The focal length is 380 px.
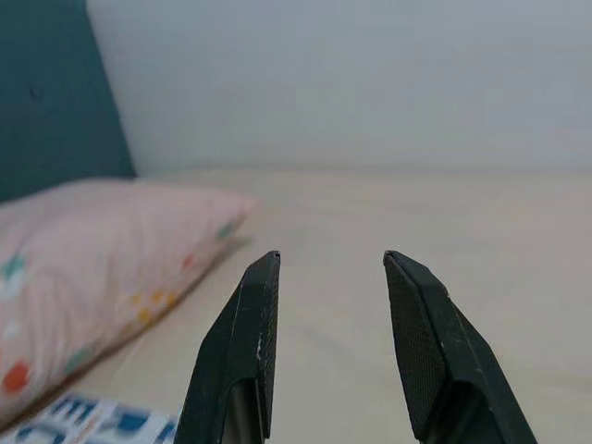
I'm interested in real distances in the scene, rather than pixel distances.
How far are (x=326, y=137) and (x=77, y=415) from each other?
69.8 centimetres

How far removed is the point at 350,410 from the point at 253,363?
31.2 centimetres

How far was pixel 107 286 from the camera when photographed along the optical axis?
41.5cm

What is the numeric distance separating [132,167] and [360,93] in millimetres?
638

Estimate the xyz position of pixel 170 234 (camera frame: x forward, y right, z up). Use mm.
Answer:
(487, -163, -24)

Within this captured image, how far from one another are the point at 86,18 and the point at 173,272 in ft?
2.458

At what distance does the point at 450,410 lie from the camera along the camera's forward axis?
2.75 inches

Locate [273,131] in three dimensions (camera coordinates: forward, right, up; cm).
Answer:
(89.5, -5.4, 20.1)

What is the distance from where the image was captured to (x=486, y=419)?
6.2cm

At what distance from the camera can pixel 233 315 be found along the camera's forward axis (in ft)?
0.257

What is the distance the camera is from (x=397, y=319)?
0.320 feet

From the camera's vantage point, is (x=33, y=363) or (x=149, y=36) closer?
(x=33, y=363)

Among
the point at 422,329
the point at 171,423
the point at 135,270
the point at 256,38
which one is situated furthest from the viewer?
the point at 256,38

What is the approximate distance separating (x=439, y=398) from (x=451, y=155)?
0.841 metres

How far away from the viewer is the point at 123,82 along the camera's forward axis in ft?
3.073

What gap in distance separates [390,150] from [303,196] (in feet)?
0.777

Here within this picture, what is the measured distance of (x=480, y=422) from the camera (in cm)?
6.3

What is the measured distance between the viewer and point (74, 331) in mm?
380

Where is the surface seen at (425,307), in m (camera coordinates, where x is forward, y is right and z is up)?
(0.080, 0.028, -0.020)

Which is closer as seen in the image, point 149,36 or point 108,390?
point 108,390

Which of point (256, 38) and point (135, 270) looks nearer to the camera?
point (135, 270)

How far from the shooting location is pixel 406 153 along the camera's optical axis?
84.6 cm

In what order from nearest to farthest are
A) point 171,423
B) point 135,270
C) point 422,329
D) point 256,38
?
point 422,329
point 171,423
point 135,270
point 256,38
